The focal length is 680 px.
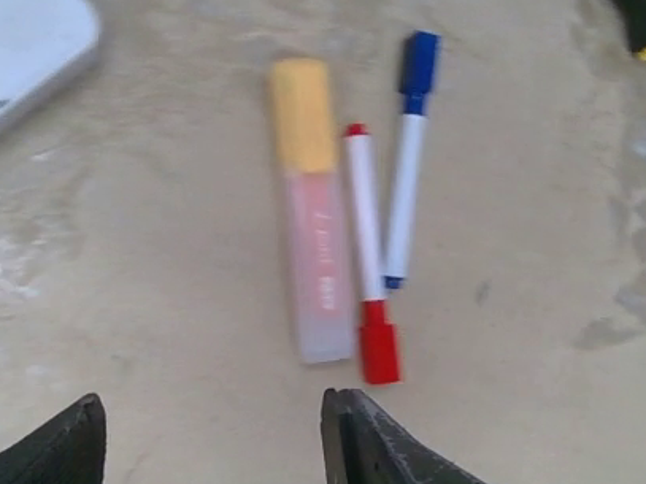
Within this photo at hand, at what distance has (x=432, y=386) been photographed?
29.1 cm

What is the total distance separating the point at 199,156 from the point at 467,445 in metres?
0.167

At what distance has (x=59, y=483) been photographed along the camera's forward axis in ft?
0.326

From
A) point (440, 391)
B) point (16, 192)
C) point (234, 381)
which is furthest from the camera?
point (440, 391)

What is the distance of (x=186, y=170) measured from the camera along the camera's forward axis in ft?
0.863

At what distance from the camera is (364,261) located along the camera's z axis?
278 millimetres

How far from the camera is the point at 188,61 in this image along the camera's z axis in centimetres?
26.5

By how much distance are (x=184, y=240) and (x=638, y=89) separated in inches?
8.71

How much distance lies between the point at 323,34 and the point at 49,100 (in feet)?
0.365

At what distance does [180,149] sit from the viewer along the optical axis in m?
0.262

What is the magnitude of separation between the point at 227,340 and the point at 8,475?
17.7 centimetres

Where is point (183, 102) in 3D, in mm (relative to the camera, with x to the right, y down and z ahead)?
(-54, -54, 264)

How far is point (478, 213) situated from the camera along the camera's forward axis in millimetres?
302

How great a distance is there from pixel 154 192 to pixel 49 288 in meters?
0.053

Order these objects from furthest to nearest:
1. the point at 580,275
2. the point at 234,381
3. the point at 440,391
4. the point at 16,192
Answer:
the point at 580,275 > the point at 440,391 > the point at 234,381 > the point at 16,192

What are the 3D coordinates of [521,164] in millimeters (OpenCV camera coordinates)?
(86, -33, 310)

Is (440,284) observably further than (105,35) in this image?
Yes

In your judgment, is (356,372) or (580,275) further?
(580,275)

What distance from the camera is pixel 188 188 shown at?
0.263m

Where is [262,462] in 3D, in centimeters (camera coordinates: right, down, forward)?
(-2.4, 8.8, 26.7)

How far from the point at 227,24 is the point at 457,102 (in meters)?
0.103

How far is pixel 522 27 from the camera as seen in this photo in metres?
0.313
